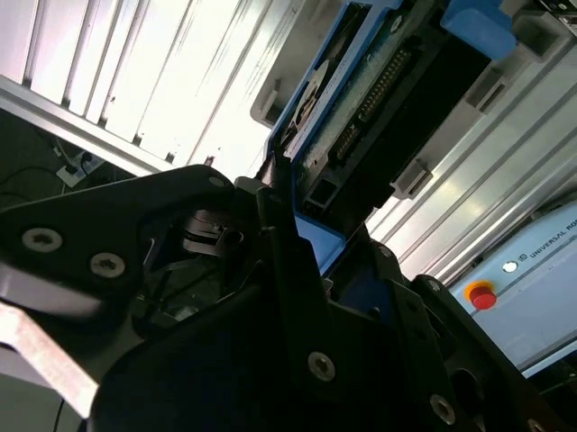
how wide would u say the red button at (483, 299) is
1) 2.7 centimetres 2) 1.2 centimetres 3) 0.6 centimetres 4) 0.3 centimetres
1

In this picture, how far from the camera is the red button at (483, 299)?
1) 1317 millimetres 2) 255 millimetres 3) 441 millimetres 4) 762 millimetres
3

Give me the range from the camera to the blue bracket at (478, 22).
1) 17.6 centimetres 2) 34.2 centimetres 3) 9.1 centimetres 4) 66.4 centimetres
3

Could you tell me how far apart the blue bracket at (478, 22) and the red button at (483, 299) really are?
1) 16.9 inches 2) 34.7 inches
1

